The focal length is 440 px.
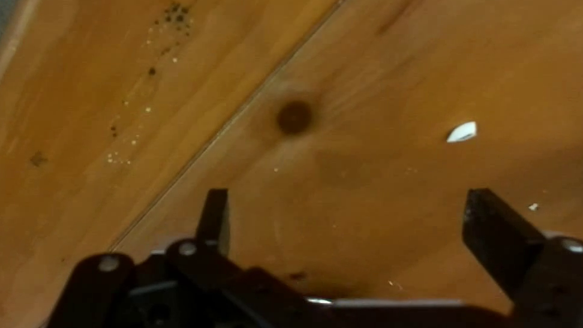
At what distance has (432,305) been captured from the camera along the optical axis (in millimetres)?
100

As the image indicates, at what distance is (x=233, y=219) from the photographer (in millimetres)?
229

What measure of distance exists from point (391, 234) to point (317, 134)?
8.9cm

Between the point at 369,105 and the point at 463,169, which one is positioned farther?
the point at 463,169

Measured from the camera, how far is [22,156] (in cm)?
18.6

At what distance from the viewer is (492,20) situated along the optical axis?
16.3cm

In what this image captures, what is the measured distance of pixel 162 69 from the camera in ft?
0.536

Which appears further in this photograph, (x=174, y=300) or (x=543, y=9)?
(x=543, y=9)

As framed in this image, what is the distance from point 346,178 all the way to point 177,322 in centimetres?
12.0

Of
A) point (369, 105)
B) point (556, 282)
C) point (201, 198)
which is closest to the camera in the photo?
point (556, 282)

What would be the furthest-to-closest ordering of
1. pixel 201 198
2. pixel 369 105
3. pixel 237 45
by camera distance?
pixel 201 198 > pixel 369 105 > pixel 237 45

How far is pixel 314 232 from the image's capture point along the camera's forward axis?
0.799 ft

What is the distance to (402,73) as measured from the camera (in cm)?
17.6

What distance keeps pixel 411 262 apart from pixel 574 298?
0.598 feet

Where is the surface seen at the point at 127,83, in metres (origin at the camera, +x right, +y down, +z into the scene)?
(-0.064, -0.031, 0.166)

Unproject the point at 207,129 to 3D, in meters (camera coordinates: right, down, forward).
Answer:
(-0.036, -0.015, 0.185)

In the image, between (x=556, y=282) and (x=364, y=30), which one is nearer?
(x=556, y=282)

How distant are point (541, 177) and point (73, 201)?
23.2 cm

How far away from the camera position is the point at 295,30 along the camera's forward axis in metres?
0.157

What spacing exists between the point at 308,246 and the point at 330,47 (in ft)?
0.415

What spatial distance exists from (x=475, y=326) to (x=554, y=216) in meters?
0.191

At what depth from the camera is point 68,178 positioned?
0.198 metres

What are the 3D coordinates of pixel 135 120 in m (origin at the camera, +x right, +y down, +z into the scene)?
(-0.065, -0.018, 0.179)
